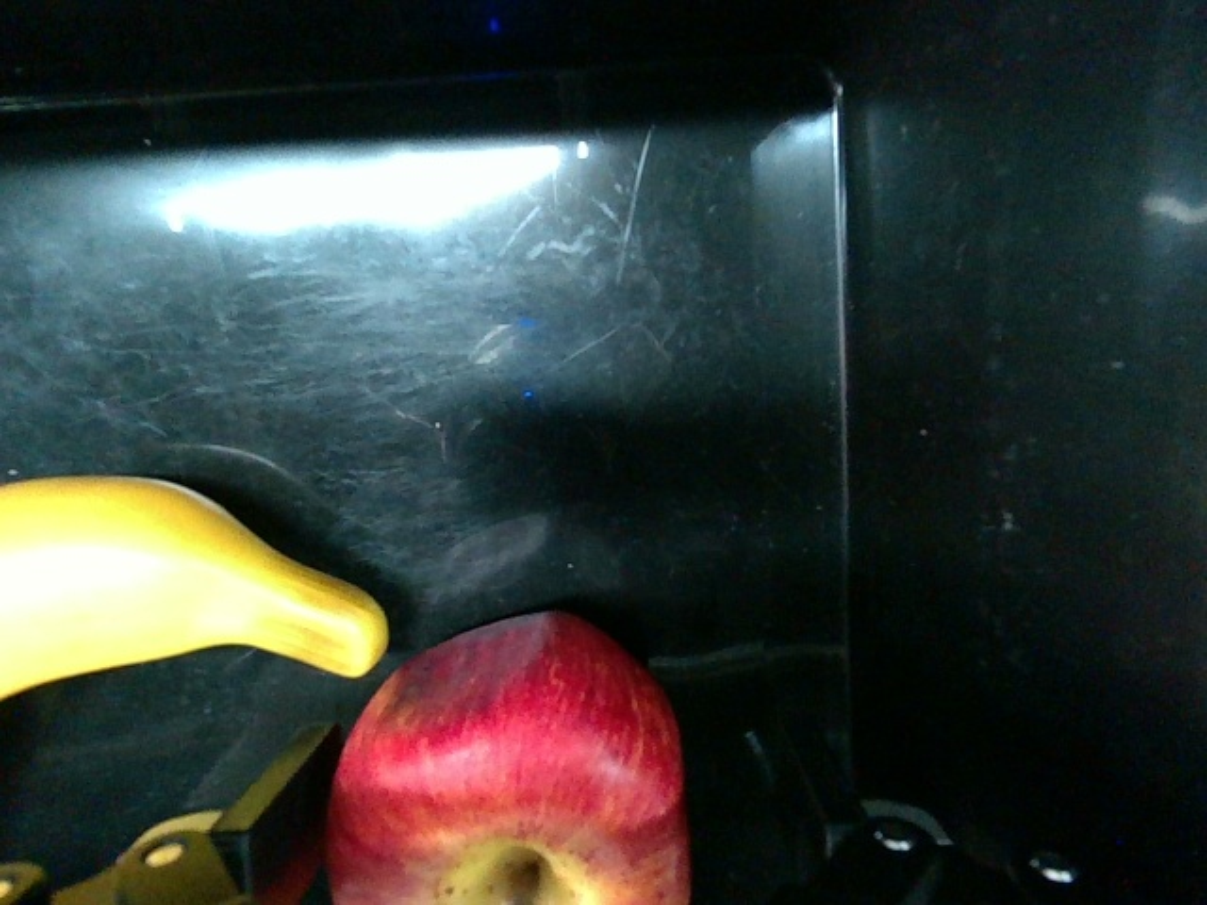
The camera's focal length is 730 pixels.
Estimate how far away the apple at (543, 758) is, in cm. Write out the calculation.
True span ~ 6.0 cm
Edges: (342, 758), (681, 758)
Apparent span = 681 - 342 = 339 px
Distance = focal length * true span / apparent span = 730 * 6.0 / 339 = 12.9 cm
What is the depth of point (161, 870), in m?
0.100
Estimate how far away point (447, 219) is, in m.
0.156
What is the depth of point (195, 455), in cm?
16.3
